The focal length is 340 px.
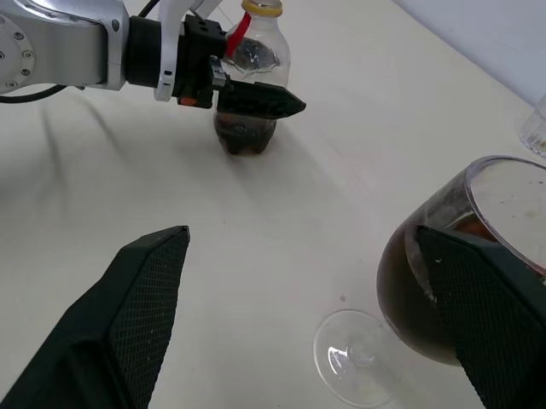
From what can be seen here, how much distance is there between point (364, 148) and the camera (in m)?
0.401

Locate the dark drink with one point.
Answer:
(246, 137)

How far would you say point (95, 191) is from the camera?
0.966 feet

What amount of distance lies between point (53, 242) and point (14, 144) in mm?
120

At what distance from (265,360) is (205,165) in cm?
18.9

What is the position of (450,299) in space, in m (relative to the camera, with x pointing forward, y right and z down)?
(0.086, 0.047, 0.025)

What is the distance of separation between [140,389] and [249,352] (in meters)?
0.181

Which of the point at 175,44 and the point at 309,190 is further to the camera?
the point at 309,190

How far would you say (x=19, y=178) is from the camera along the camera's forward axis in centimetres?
28.8

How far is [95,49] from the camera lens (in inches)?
9.06

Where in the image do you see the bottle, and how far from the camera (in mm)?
[267, 61], 280 mm

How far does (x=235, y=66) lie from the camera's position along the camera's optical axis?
0.891ft

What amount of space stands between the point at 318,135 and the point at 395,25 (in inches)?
16.83

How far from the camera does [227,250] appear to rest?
0.281 meters

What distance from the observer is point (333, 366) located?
0.240 meters

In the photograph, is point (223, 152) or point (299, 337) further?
point (223, 152)

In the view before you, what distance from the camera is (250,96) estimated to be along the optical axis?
27.9 centimetres

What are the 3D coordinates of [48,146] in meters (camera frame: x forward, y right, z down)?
(0.314, -0.210, -0.056)

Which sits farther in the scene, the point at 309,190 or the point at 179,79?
the point at 309,190
